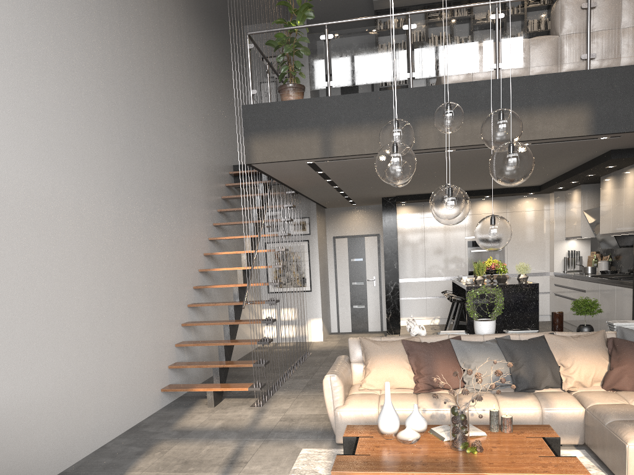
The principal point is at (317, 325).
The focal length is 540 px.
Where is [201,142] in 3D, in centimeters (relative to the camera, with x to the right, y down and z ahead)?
(-165, -262, 773)

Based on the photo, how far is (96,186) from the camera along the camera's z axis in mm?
5063

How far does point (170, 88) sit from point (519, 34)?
408 centimetres

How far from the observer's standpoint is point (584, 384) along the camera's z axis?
4.66 meters

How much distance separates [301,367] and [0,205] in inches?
197

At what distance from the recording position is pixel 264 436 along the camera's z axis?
503 centimetres

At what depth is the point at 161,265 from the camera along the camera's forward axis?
6.34 metres

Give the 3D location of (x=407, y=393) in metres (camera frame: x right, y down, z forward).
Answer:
(0.80, 0.60, 4.79)

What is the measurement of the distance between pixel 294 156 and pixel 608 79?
121 inches

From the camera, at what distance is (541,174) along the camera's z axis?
25.5ft

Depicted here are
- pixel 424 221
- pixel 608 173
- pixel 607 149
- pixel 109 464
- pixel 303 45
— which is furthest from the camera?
pixel 424 221

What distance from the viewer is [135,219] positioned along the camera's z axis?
5764mm

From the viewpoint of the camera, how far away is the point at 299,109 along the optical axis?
557 cm

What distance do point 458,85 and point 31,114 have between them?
3.83m

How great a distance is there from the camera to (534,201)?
9.74 m

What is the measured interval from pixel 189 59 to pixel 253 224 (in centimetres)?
236

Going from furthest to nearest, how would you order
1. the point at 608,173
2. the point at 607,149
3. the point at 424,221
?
the point at 424,221
the point at 608,173
the point at 607,149

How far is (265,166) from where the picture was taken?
591 cm

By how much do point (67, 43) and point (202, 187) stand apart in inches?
123

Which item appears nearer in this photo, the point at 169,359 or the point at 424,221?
the point at 169,359

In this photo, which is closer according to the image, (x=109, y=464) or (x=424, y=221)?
(x=109, y=464)

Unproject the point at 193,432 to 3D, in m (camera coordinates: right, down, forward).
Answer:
(-1.20, 1.04, 5.27)

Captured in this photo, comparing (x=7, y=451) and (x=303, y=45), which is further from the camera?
(x=303, y=45)
